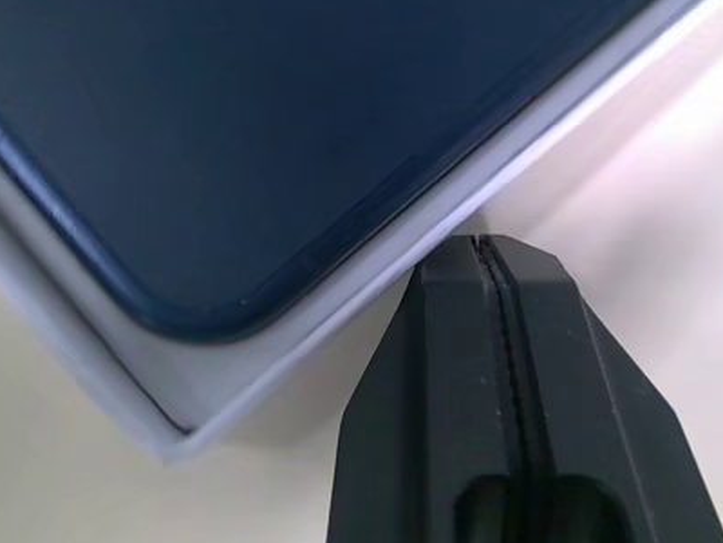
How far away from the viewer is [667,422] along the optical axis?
0.209 ft

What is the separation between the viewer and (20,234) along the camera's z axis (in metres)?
0.090

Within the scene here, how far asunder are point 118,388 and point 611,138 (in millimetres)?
76

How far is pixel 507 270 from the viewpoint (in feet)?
0.257

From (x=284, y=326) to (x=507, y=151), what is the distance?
3.6 cm

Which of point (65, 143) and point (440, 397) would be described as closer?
point (440, 397)

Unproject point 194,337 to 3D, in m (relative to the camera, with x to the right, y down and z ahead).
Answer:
(-0.019, 0.008, 0.085)

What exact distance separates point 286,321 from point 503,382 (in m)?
0.030

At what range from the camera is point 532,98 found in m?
0.093

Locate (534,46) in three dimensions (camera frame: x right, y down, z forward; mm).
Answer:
(24, -31, 94)

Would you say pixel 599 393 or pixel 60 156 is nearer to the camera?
pixel 599 393

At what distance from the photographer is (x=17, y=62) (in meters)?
0.093

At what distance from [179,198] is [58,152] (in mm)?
17

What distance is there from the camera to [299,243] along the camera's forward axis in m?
0.087

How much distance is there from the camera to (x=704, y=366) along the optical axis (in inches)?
4.17

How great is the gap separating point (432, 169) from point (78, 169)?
44mm

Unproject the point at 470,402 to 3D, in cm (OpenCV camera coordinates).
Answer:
(1.0, 1.1, 6.2)

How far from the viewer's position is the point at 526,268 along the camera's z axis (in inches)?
3.04

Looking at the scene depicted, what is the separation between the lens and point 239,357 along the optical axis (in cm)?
8.5

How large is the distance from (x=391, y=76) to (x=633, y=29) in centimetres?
3.6

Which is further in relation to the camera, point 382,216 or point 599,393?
point 382,216
